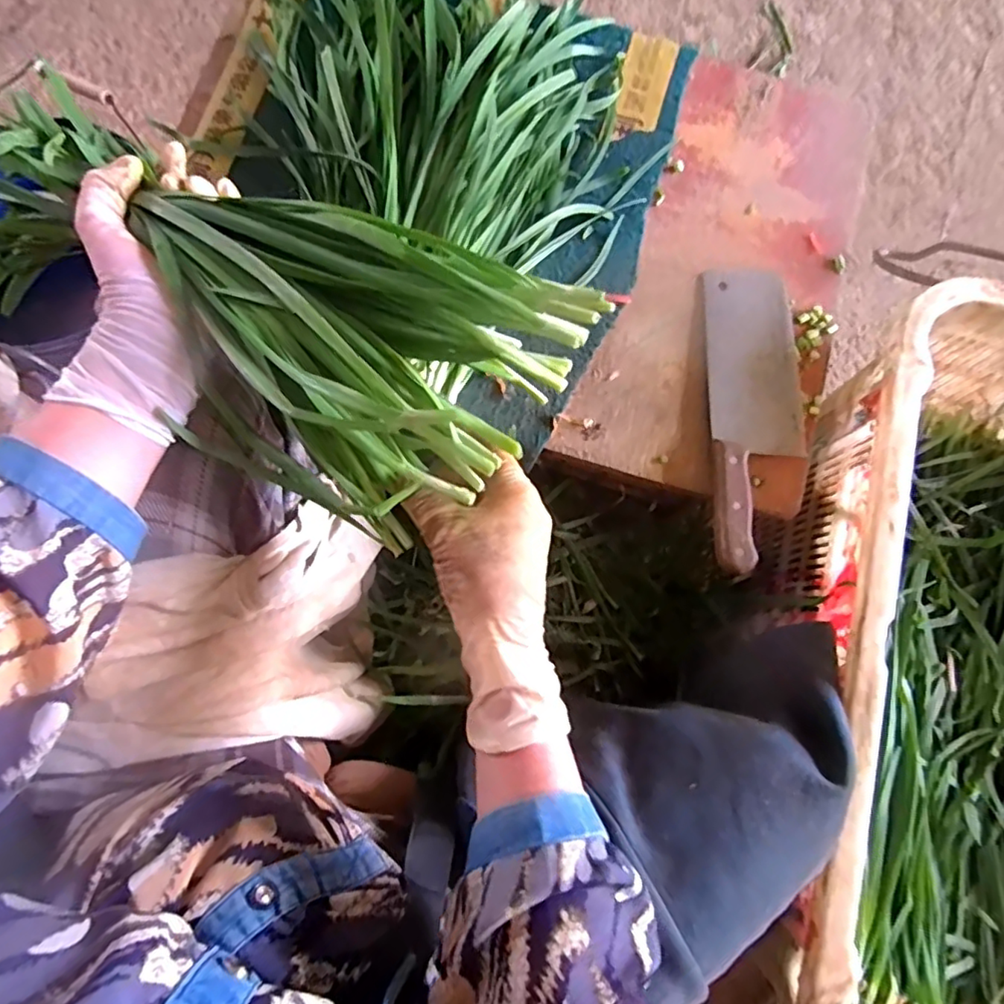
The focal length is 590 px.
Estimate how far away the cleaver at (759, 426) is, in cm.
55.6
